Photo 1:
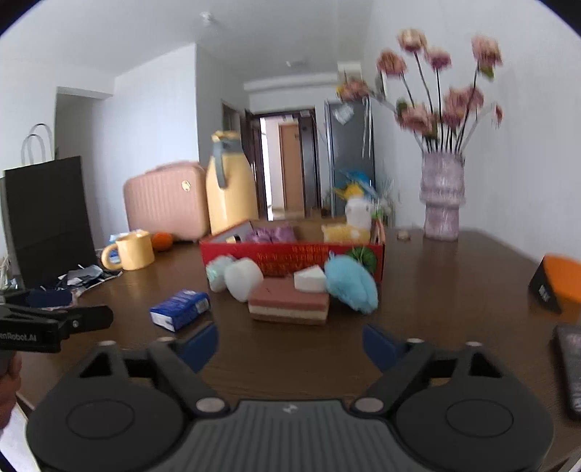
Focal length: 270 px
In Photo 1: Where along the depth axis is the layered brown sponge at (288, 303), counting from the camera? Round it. Approximately 33 centimetres
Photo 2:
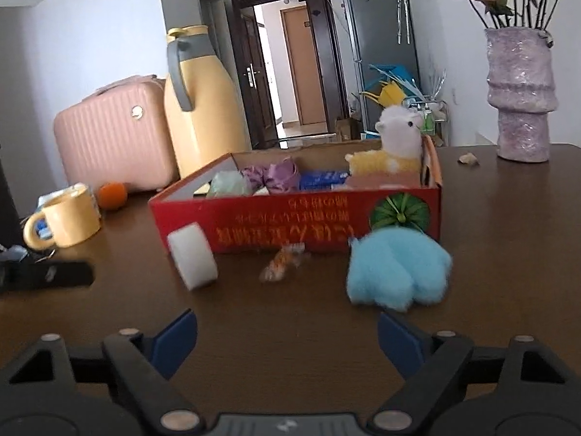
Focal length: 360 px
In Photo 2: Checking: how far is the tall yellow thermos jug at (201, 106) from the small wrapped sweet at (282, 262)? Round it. Approximately 37 centimetres
